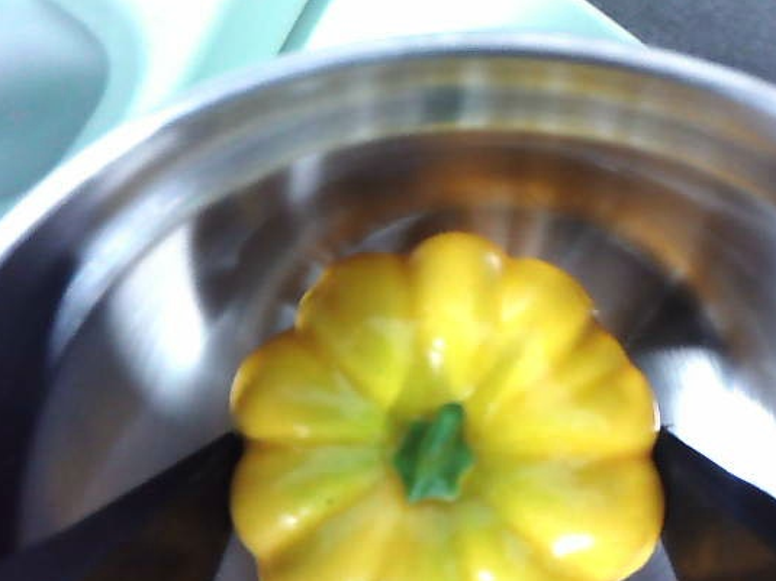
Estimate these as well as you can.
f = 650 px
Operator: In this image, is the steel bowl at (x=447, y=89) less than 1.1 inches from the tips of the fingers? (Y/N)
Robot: N.
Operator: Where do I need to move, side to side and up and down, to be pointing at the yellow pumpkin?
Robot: Left by 0.0 inches and up by 0.6 inches.
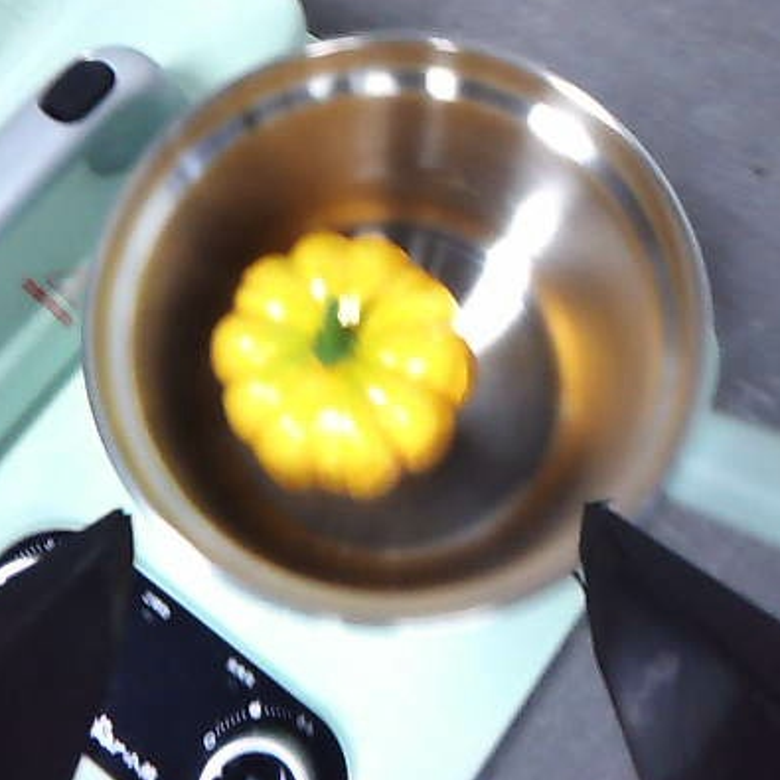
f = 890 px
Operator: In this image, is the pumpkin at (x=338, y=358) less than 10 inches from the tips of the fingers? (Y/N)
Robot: Y.
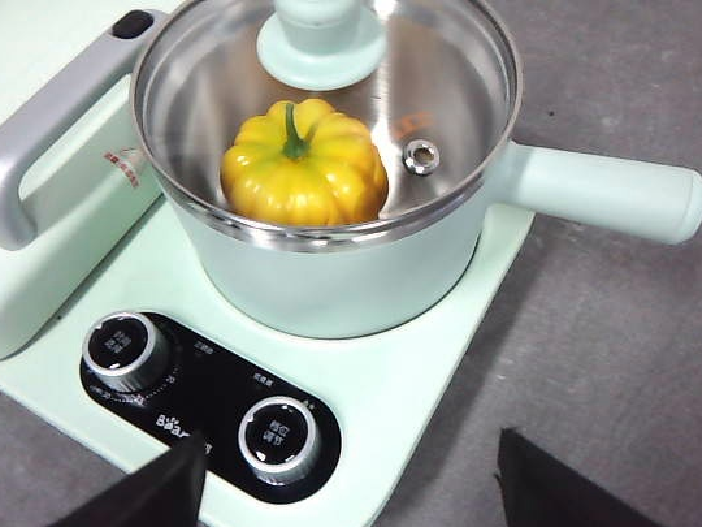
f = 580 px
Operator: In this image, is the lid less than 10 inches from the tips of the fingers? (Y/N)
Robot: Y.
